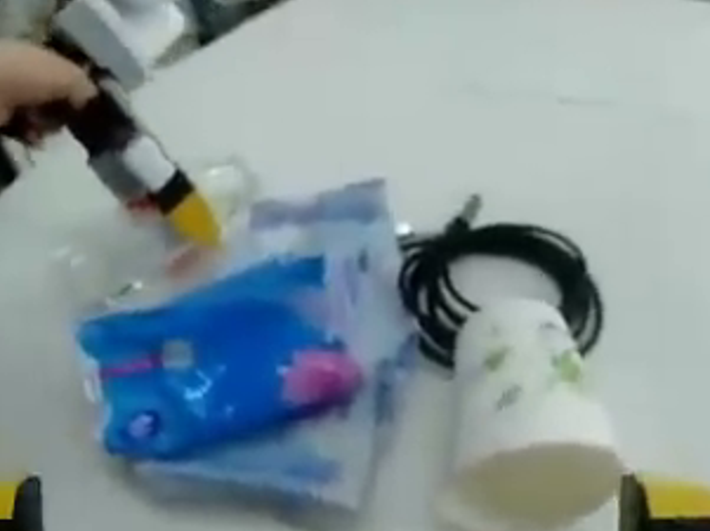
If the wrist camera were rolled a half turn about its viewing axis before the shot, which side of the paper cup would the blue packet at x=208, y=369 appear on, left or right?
right
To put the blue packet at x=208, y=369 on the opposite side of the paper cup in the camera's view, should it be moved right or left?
right
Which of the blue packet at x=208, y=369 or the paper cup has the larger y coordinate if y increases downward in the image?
the paper cup
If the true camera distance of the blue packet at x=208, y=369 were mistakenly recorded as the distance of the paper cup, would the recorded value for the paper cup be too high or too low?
too high
